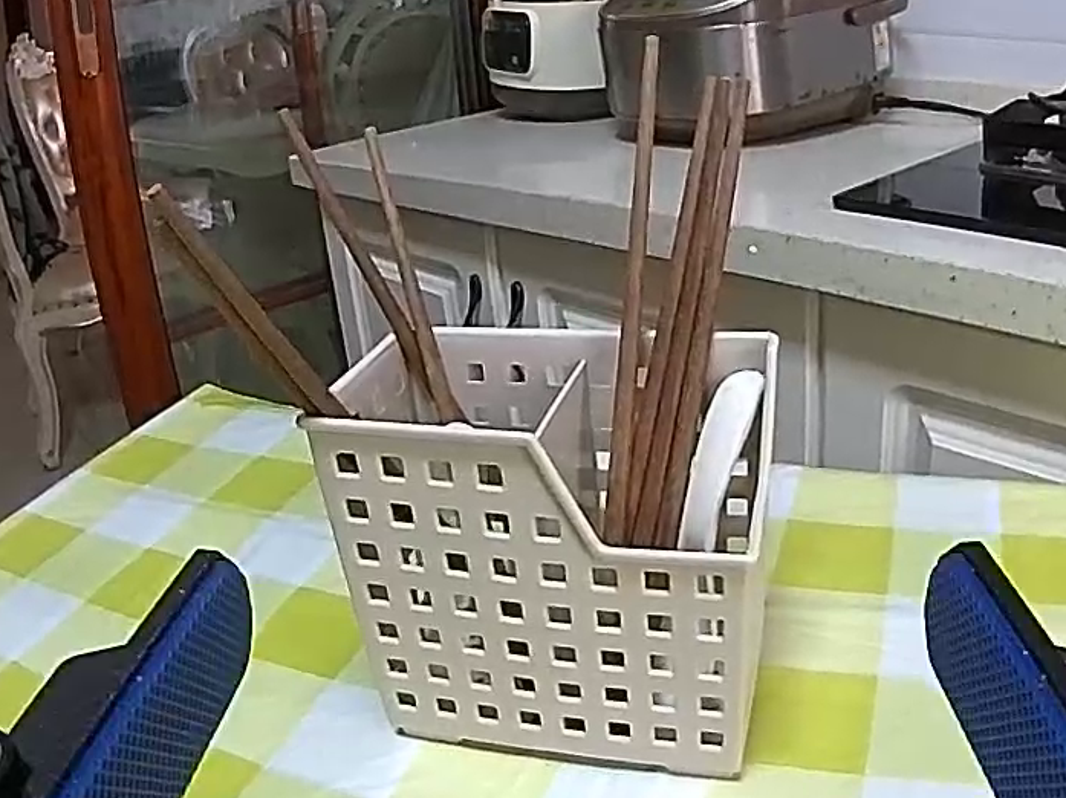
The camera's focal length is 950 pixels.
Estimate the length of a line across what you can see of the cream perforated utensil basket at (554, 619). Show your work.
Actual size ≈ 15.9 cm
Edges: (519, 748), (545, 330)
Size in pixels = √((545 - 519)² + (748 - 330)²) = 419 px
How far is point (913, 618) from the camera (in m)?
0.39
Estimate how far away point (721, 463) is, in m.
0.32
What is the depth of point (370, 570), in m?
0.31
